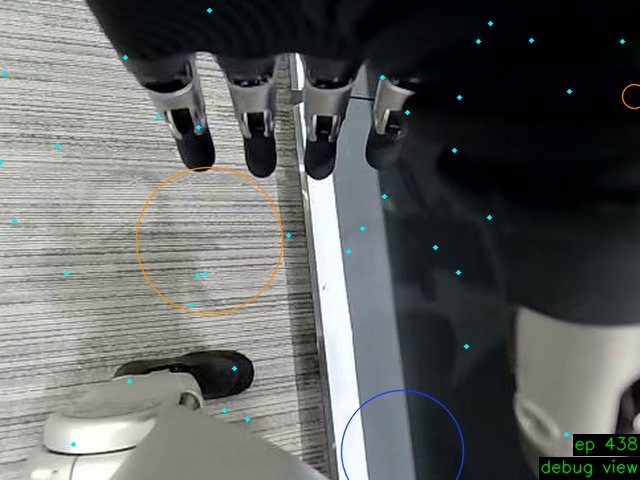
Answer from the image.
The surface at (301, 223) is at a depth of 70 centimeters.
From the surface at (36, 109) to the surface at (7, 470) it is 48 centimeters.
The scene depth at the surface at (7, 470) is 50 centimeters.
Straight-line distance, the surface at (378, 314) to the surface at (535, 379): 47 centimeters.
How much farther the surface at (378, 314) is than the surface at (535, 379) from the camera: 46 centimeters.
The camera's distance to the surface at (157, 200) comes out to 62 centimeters.
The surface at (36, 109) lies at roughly 60 centimeters from the camera.
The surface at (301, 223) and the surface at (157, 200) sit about 23 centimeters from each other.
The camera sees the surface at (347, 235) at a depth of 55 centimeters.
